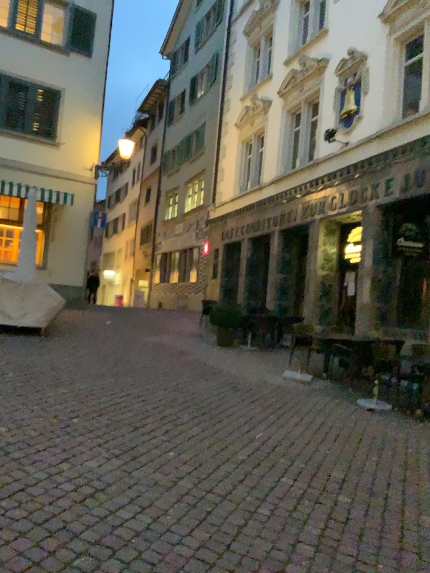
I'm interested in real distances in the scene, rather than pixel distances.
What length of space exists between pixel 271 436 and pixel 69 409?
1.84 m

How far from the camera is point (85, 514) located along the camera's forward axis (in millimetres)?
2594

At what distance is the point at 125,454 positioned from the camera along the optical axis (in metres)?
3.50

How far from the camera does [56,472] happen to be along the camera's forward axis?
304 centimetres

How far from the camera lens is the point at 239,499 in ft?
10.1

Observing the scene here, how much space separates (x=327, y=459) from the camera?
4000mm

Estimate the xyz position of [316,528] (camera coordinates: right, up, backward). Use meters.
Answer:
(0.60, -1.47, -2.83)

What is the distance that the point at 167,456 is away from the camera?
3.59m

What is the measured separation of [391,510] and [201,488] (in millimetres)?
1323

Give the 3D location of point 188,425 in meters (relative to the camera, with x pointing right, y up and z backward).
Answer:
(-0.24, -1.34, -4.41)

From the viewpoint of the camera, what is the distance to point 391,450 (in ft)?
14.6

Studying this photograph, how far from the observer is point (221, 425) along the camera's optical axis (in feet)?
14.9

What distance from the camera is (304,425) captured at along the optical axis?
4.77 m

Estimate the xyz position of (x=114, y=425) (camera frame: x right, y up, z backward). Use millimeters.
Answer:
(-856, -1243, -4082)
